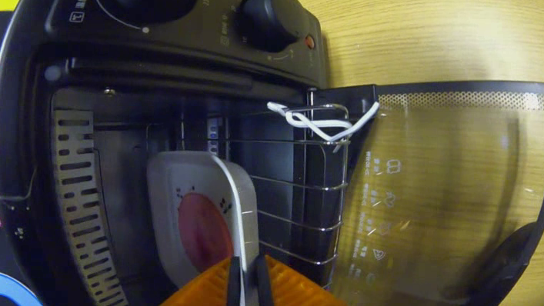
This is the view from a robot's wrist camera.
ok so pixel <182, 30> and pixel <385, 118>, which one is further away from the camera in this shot pixel <385, 118>
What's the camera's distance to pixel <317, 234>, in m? 0.146
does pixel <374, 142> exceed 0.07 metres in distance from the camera yes
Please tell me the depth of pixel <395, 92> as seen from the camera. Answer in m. 0.153
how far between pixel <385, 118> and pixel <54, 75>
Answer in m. 0.183
